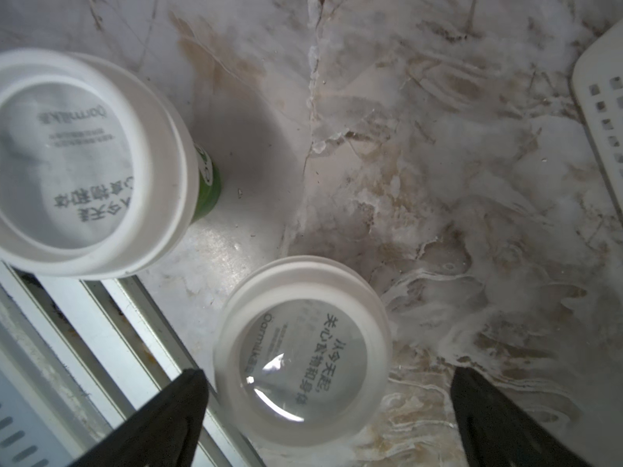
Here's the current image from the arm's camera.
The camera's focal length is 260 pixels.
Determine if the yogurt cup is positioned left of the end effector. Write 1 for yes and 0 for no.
1

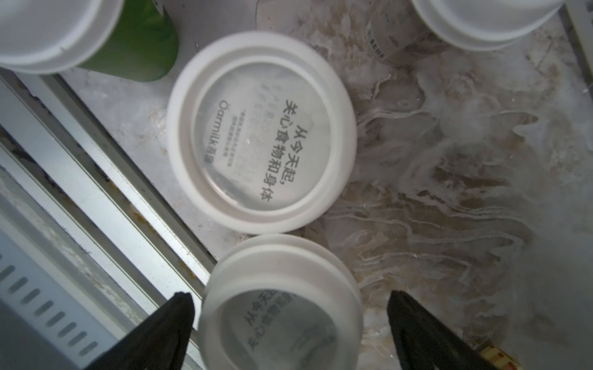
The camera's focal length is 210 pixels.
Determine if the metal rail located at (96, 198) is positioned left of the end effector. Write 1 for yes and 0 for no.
1

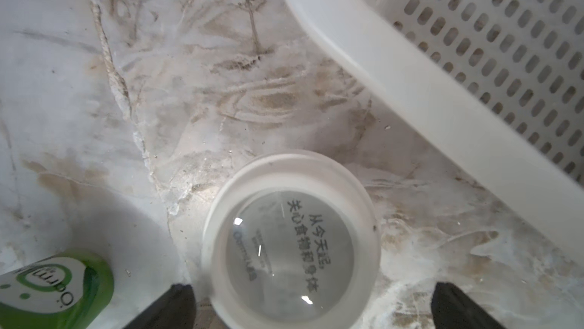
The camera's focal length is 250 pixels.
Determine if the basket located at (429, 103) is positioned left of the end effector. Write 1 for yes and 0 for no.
0

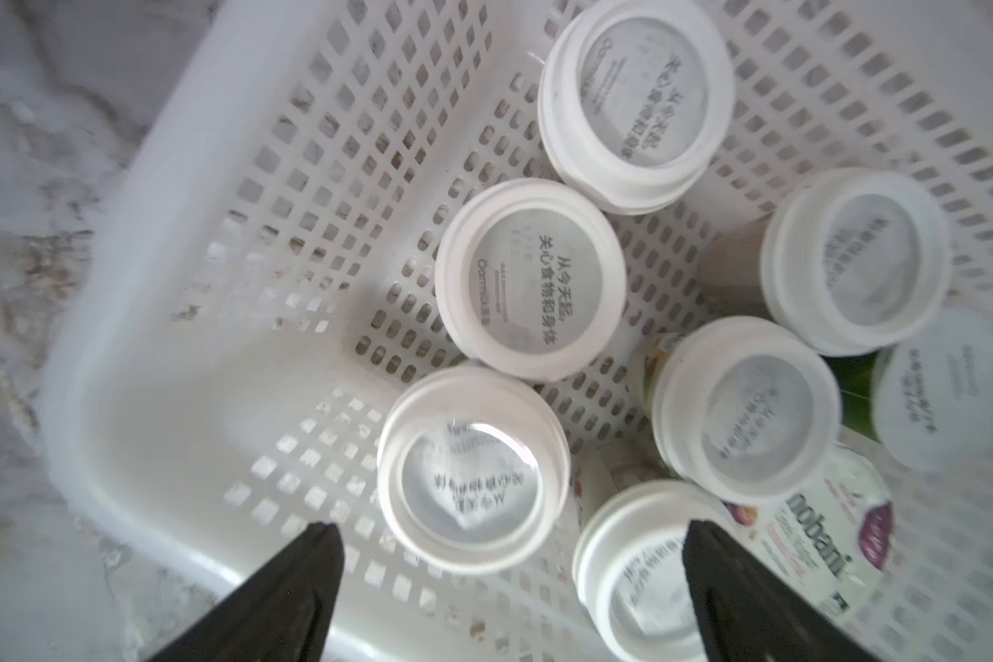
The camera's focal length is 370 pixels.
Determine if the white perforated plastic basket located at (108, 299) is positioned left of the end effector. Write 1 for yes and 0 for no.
1

